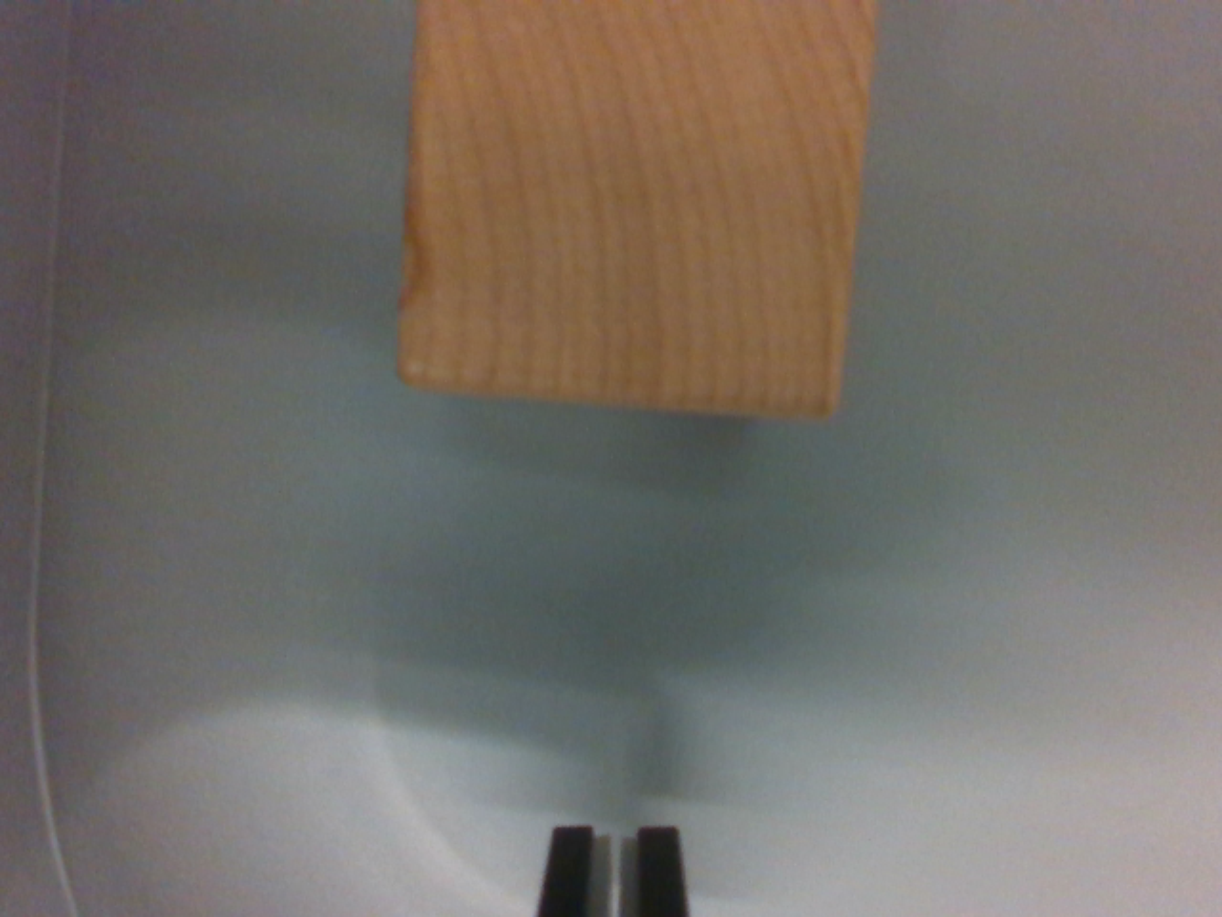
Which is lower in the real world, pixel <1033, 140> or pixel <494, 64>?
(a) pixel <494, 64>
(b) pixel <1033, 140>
(b)
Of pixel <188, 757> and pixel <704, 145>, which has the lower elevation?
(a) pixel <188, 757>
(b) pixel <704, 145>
(a)
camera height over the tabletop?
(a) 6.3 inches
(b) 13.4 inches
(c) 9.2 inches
(a)
